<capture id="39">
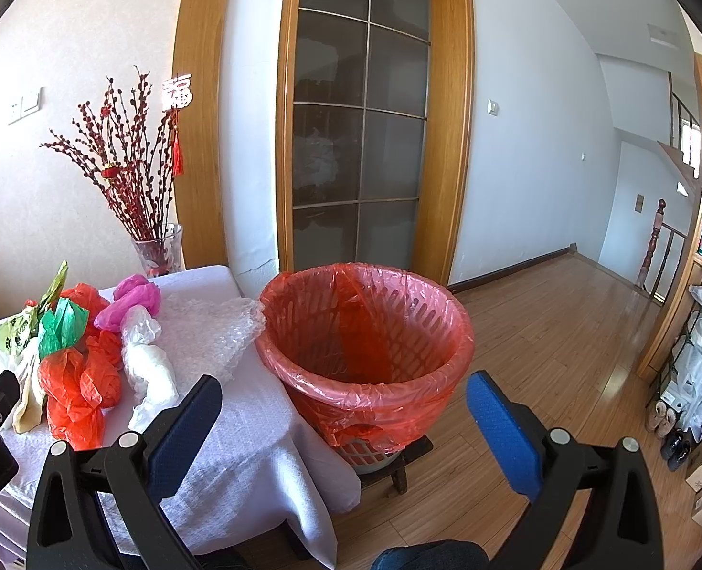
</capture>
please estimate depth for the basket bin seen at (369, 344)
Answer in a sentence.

The photo places the basket bin seen at (369, 344) at a depth of 526 millimeters.

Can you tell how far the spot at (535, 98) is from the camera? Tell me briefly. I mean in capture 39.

The depth of the spot at (535, 98) is 1512 millimeters.

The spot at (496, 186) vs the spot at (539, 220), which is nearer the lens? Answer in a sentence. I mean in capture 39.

Of the spot at (496, 186) and the spot at (539, 220), the camera is closer to the spot at (496, 186).

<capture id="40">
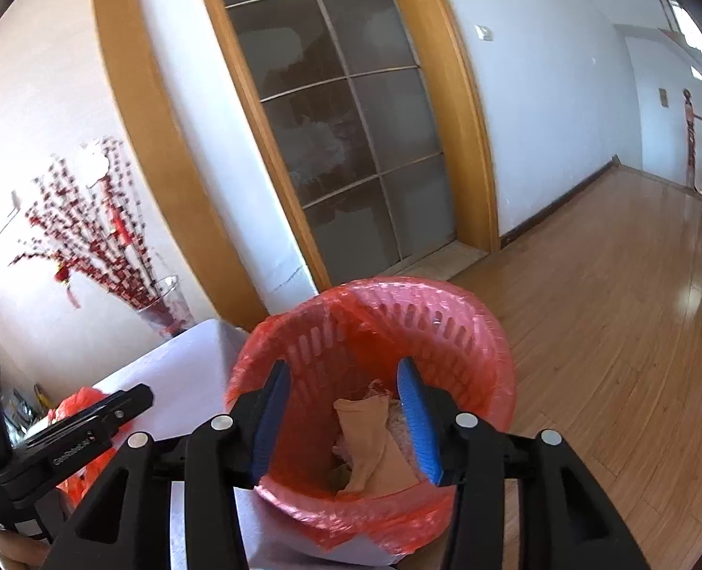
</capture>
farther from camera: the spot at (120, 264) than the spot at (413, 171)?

No

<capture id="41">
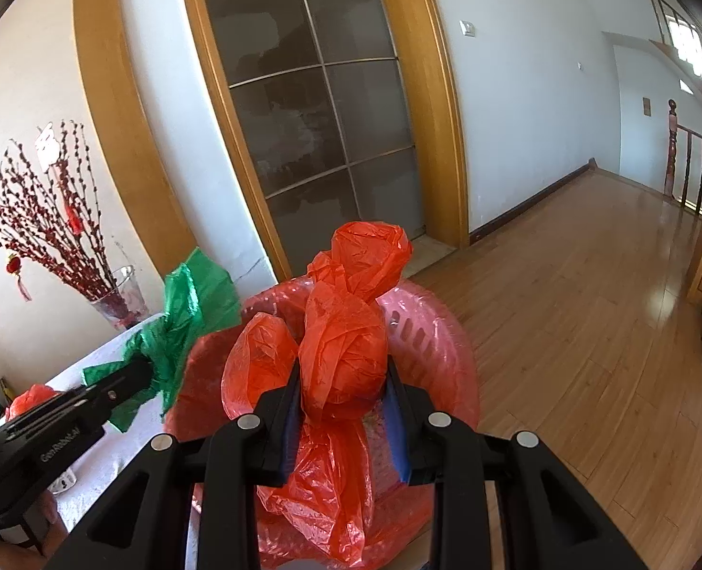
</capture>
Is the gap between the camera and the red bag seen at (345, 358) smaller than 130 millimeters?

Yes

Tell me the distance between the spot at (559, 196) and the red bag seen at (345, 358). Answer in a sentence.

The 3D distance between the spot at (559, 196) and the red bag seen at (345, 358) comes to 2641 millimeters.

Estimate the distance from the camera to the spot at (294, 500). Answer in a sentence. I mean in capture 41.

Judging by eye, the spot at (294, 500) is 92 millimeters from the camera.

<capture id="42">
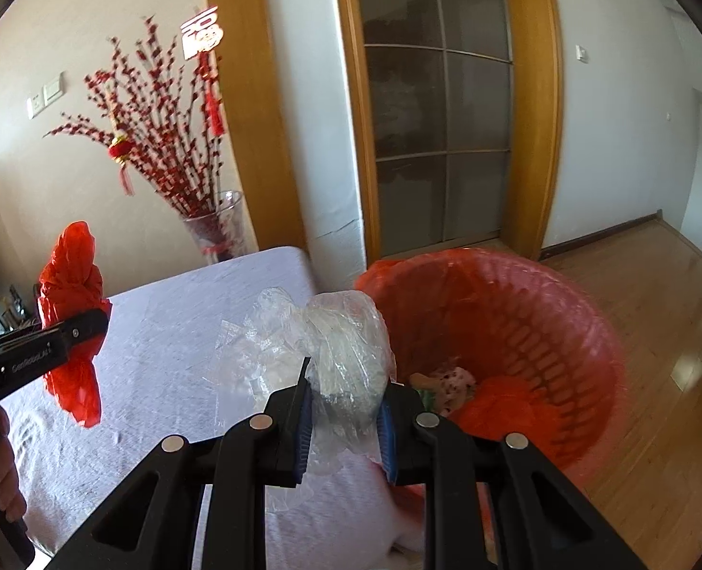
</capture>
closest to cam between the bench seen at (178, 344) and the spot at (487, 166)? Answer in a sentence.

Of the bench seen at (178, 344) and the spot at (487, 166), the shallower in depth is the bench seen at (178, 344).

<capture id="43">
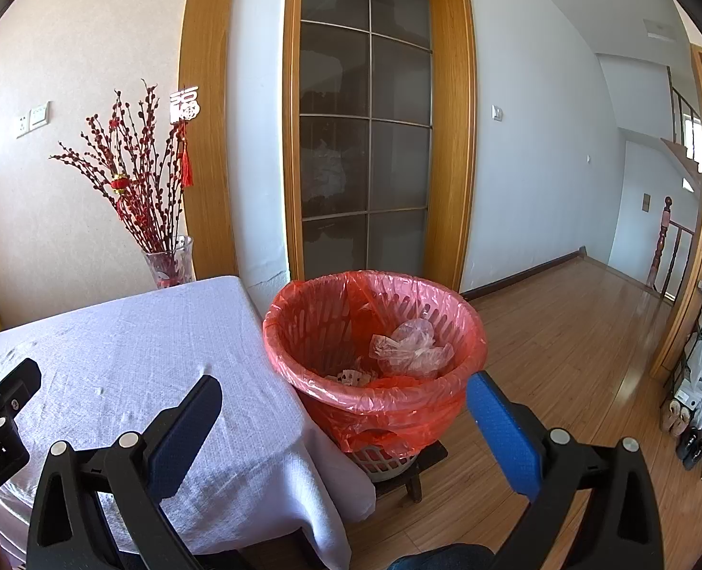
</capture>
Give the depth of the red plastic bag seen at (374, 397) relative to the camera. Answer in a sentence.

The range from the camera to the red plastic bag seen at (374, 397) is 249 millimeters.

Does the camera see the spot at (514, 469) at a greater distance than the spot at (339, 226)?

No

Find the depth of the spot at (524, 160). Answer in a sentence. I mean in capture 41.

In camera coordinates, the spot at (524, 160) has a depth of 1576 millimeters.

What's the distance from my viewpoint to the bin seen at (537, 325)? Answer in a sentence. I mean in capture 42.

Seen from the camera, the bin seen at (537, 325) lies at a depth of 312 millimeters.

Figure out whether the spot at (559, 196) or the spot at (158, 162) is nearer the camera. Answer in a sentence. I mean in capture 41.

Of the spot at (158, 162) and the spot at (559, 196), the one in front from the camera's view is the spot at (158, 162).

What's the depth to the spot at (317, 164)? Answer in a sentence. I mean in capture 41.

The camera is separated from the spot at (317, 164) by 1249 millimeters.

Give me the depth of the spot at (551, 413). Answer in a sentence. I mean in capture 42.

From the lens, the spot at (551, 413) is about 234 millimeters away.

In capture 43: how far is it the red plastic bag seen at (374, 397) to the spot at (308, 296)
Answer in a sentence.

The distance from the red plastic bag seen at (374, 397) to the spot at (308, 296) is 228 millimeters.

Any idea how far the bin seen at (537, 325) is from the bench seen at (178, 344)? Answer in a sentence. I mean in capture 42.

The segment joining the bin seen at (537, 325) and the bench seen at (178, 344) has a length of 419 millimeters.

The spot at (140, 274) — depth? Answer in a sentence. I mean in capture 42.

The photo places the spot at (140, 274) at a depth of 850 millimeters.

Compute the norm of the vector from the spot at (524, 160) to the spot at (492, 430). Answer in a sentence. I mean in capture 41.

The spot at (524, 160) and the spot at (492, 430) sit about 1666 millimeters from each other.

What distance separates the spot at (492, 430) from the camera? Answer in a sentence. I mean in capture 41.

Relative to the camera, the spot at (492, 430) sits at a depth of 763 millimeters.

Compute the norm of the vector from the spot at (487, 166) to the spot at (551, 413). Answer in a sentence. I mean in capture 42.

The actual distance between the spot at (487, 166) and the spot at (551, 413) is close to 1443 millimeters.

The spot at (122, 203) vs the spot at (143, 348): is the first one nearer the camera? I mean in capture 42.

No

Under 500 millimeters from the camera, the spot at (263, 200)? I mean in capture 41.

No

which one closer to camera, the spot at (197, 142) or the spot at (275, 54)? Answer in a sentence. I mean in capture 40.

Of the spot at (197, 142) and the spot at (275, 54), the lower depth value goes to the spot at (197, 142).

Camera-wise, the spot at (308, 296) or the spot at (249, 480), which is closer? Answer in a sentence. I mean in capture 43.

Between the spot at (249, 480) and the spot at (308, 296), the nearer to the camera turns out to be the spot at (249, 480).

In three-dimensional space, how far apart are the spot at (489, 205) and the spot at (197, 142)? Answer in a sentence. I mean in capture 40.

Measured in 3D, the distance from the spot at (489, 205) to the spot at (197, 142) is 1334 millimeters.

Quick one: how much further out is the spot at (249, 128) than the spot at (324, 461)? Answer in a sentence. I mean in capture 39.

Taking the spot at (324, 461) as the reference, the spot at (249, 128) is farther away by 580 millimeters.

